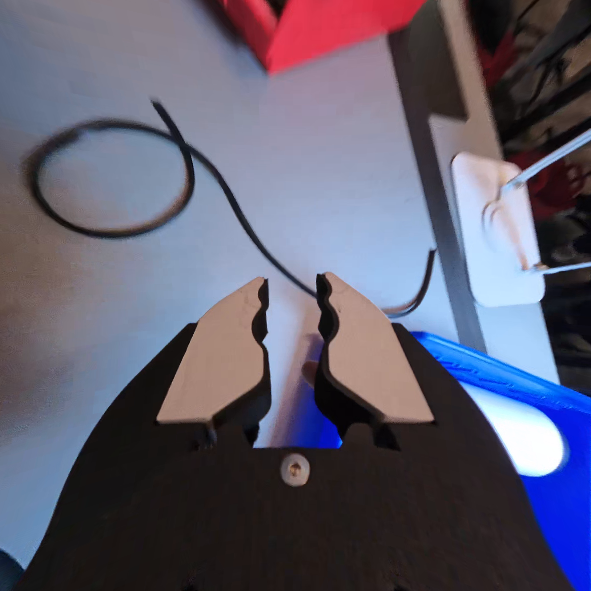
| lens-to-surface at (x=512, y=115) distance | 179.8 cm |
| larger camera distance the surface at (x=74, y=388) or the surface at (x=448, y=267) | The surface at (x=448, y=267) |
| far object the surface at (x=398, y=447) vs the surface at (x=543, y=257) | The surface at (x=543, y=257) |
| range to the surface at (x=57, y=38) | 20.2 cm |
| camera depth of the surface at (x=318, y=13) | 22.7 cm |
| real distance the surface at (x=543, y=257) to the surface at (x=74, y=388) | 237.8 cm |
